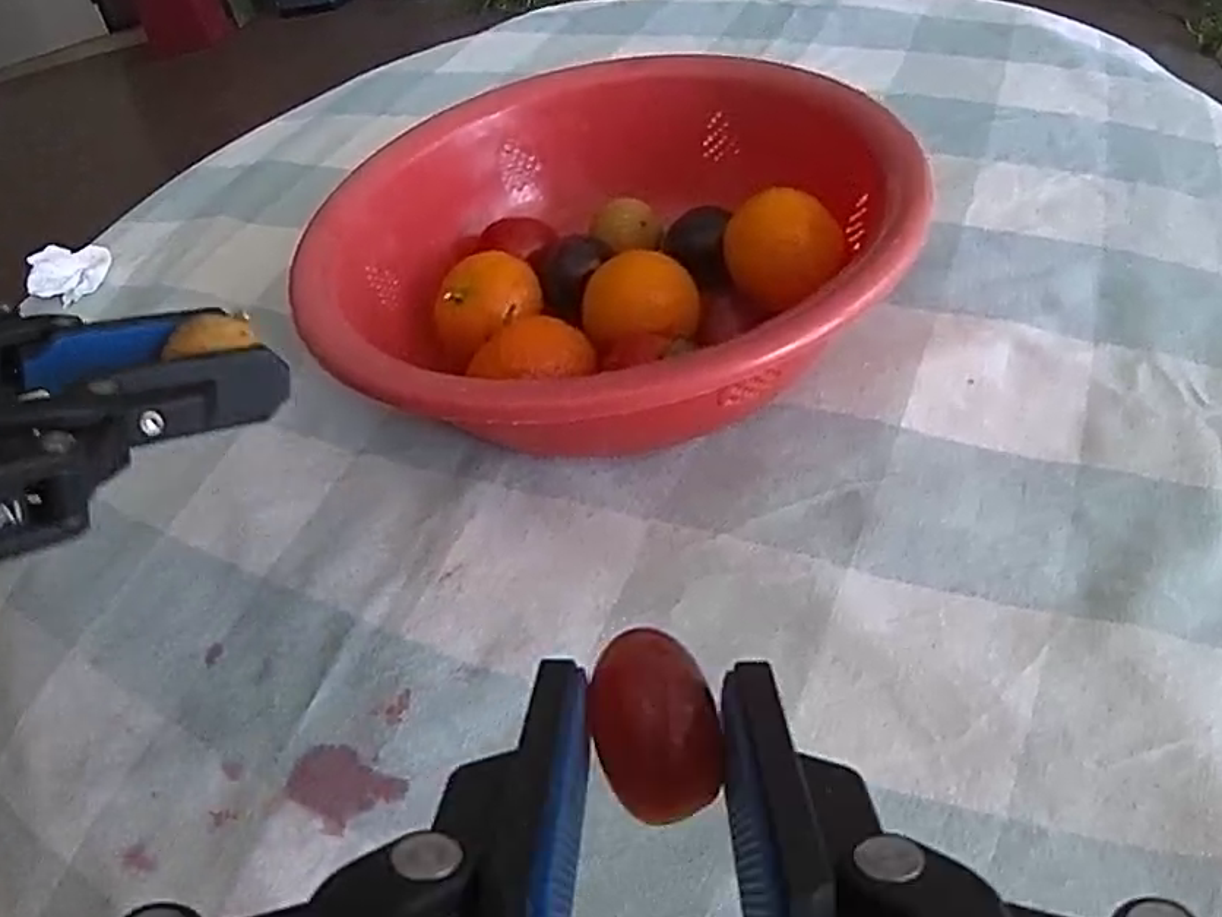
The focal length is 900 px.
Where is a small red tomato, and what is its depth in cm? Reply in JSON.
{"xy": [658, 751], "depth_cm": 11.2}
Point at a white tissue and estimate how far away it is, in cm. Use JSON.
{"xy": [65, 275], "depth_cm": 38.2}
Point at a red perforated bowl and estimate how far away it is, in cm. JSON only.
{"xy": [674, 130], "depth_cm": 32.6}
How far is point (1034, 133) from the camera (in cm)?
35.0
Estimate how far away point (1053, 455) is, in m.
0.235
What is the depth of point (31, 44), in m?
2.896
